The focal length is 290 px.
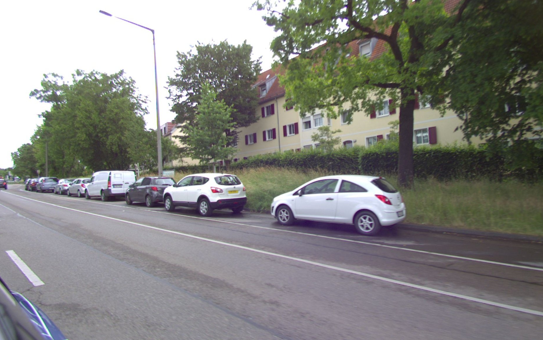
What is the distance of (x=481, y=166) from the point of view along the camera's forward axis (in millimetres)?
15476

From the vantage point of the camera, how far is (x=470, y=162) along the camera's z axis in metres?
15.7

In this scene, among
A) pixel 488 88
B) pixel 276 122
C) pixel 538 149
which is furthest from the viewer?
pixel 276 122

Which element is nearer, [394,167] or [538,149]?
[538,149]

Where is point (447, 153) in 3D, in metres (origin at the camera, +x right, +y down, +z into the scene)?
(9.85, -0.92, 16.40)

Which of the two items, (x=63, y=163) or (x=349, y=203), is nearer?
(x=349, y=203)

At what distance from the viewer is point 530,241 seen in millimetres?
6344

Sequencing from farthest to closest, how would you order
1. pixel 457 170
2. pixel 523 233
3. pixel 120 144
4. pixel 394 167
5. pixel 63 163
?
1. pixel 63 163
2. pixel 120 144
3. pixel 394 167
4. pixel 457 170
5. pixel 523 233

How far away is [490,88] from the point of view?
7832 mm

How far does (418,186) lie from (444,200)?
3066mm

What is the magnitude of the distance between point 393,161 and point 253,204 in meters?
10.4

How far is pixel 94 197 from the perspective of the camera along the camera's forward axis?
19271 millimetres

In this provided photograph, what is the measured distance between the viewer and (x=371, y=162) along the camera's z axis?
19236mm

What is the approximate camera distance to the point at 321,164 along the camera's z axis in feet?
71.7

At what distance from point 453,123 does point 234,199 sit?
1867cm

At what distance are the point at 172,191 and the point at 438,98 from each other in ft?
36.5

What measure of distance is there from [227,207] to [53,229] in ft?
17.8

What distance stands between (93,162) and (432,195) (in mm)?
34302

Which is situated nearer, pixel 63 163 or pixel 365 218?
pixel 365 218

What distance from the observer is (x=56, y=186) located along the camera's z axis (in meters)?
27.4

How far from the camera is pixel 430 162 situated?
16.9 m

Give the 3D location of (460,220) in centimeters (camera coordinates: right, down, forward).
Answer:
(496, 129, 769)

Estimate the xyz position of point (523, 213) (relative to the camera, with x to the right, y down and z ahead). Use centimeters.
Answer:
(640, 108, 744)
